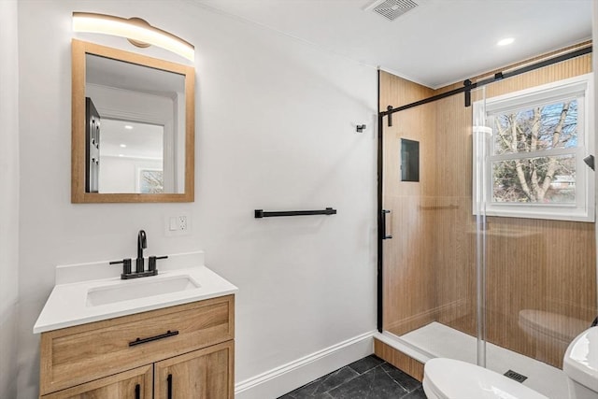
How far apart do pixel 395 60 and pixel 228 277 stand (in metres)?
2.09

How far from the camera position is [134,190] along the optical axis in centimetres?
155

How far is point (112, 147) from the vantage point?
1503mm

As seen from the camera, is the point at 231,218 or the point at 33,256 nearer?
the point at 33,256

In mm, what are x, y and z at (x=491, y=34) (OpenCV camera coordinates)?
(1282, -1104, 2020)

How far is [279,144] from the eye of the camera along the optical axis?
6.72 ft

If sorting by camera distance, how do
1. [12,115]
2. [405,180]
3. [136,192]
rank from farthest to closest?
[405,180] → [136,192] → [12,115]

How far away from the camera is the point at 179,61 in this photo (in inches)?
65.7

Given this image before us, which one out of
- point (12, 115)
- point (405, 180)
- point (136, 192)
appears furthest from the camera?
point (405, 180)

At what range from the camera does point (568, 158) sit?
6.32ft

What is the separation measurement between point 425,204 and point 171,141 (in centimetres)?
196

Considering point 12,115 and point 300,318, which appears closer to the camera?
point 12,115

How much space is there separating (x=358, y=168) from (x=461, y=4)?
4.02 ft

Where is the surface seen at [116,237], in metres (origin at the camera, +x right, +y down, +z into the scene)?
(-0.92, 0.19, 1.52)

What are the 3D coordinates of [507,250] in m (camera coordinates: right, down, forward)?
(1.54, 0.38, 2.23)

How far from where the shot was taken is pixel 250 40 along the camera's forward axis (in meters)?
1.92

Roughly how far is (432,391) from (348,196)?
1411 mm

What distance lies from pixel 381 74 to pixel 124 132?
2063 millimetres

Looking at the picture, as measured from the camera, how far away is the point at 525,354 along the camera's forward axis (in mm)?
2131

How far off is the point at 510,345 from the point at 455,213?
40.1 inches

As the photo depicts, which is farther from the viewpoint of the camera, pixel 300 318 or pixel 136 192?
pixel 300 318

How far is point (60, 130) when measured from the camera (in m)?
1.39

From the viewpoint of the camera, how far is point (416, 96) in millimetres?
2854
